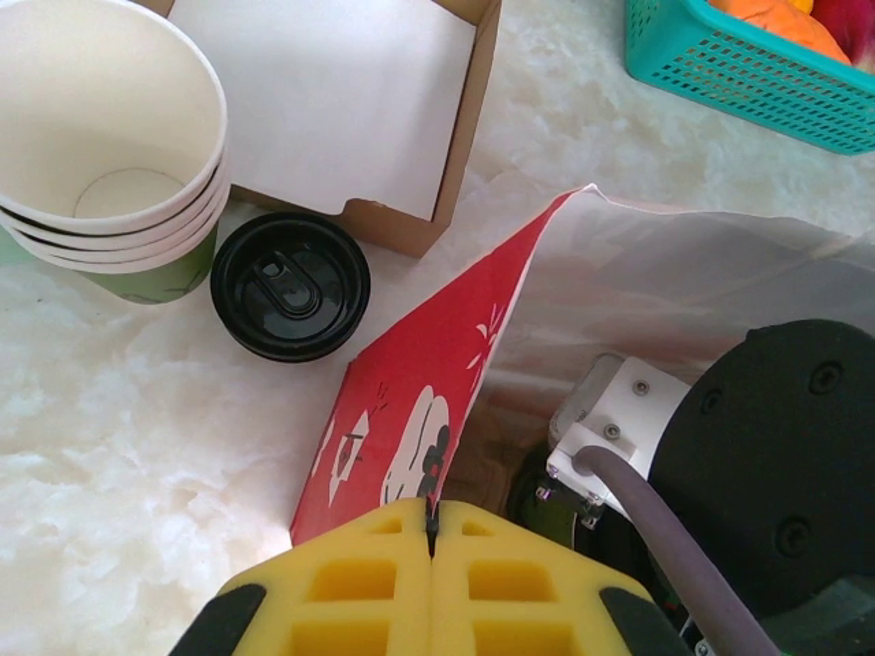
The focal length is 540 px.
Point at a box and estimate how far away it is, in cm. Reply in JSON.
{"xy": [343, 96], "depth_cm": 37.2}
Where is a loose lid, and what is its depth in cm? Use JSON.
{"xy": [290, 286], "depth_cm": 32.5}
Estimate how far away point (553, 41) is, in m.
0.46
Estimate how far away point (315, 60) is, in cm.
37.0
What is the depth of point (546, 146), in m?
0.43
